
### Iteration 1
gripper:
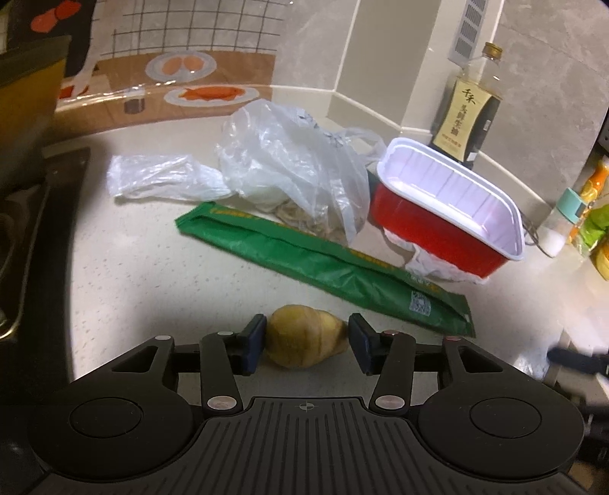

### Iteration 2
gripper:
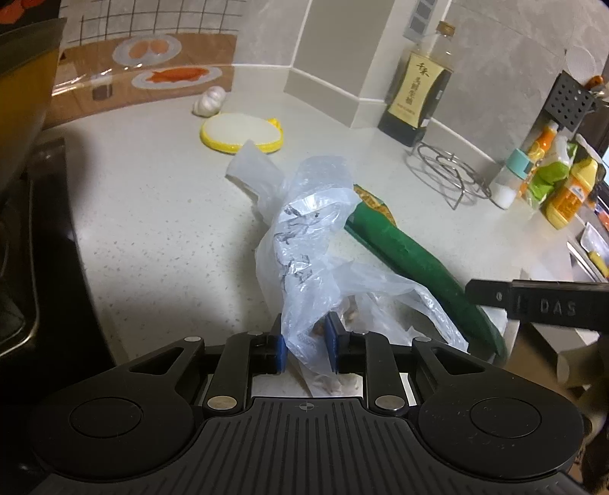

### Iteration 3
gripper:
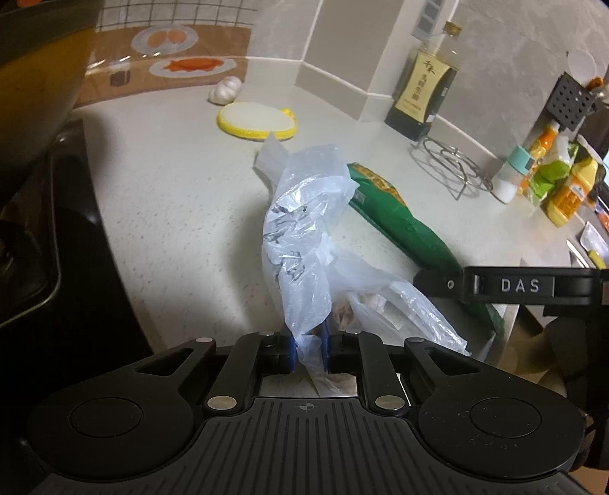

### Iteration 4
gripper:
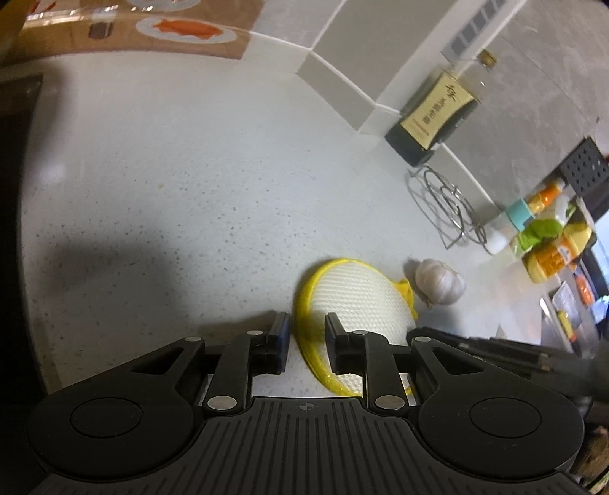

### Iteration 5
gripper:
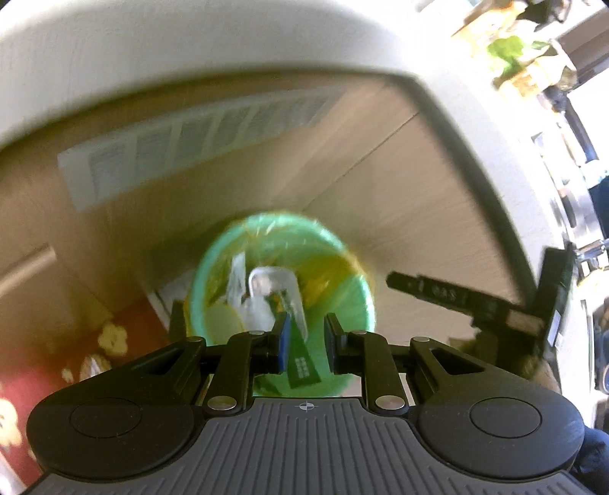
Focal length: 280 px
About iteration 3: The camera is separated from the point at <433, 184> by 0.392 m.
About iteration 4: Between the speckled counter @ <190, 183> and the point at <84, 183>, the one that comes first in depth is the point at <84, 183>.
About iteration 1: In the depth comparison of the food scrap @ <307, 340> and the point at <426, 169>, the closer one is the food scrap @ <307, 340>.
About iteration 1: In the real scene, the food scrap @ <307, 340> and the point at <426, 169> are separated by 0.261 m, point to point.
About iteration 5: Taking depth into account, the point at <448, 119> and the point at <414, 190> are 0.122 m apart.
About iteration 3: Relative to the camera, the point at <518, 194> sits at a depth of 0.551 m.
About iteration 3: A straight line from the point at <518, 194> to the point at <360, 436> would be 0.743 m long.
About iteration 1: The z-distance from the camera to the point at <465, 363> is 0.079 m.
